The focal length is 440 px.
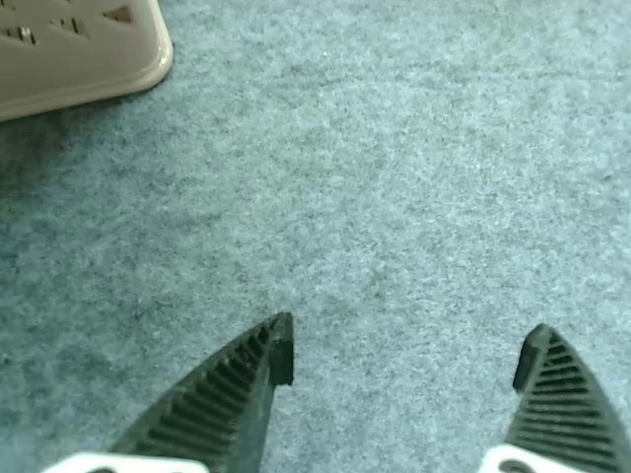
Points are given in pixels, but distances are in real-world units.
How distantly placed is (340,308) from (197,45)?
4.98 inches

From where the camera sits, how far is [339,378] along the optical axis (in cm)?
15.8

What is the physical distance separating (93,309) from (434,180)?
0.446 ft

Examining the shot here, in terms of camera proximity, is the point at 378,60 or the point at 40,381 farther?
the point at 378,60

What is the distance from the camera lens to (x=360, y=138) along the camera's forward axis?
0.183 meters

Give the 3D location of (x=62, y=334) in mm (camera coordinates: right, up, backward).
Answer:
(-89, -33, -148)

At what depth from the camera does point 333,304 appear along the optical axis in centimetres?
16.3

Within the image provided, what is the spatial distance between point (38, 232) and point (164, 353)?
0.062 metres

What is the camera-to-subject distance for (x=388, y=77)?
7.60 inches

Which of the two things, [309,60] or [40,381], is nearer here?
[40,381]

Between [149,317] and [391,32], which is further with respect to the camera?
[391,32]

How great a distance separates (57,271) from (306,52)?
13.1 centimetres

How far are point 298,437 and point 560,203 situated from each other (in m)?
0.139

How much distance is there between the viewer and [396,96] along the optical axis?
0.191m

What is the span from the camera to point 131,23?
0.534ft

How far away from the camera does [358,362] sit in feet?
0.524

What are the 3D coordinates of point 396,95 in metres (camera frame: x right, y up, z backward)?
(0.029, 0.061, -0.191)

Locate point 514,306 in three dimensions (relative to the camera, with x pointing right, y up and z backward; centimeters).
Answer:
(7.1, -2.7, -17.1)

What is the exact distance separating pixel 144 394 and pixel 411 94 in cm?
15.6

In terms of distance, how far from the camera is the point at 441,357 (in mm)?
162

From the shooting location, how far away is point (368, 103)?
18.9 centimetres
